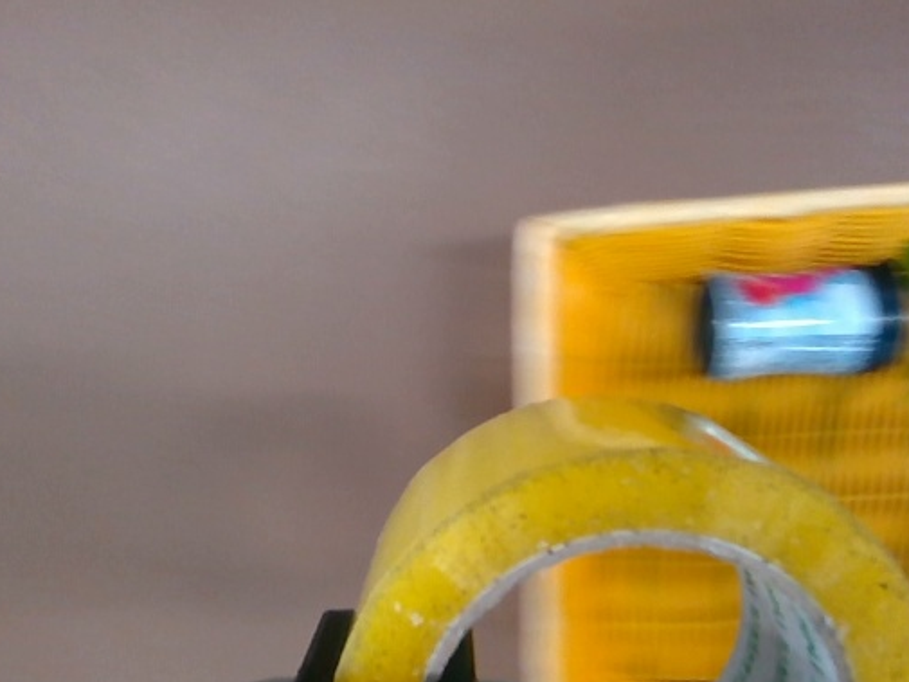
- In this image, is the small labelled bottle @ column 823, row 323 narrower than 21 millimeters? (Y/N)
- N
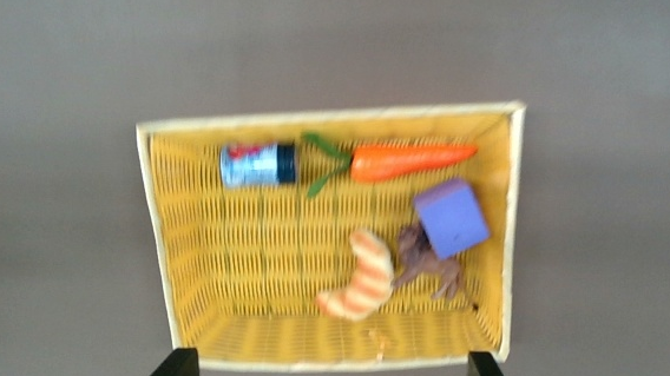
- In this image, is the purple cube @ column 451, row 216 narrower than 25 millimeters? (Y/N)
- N
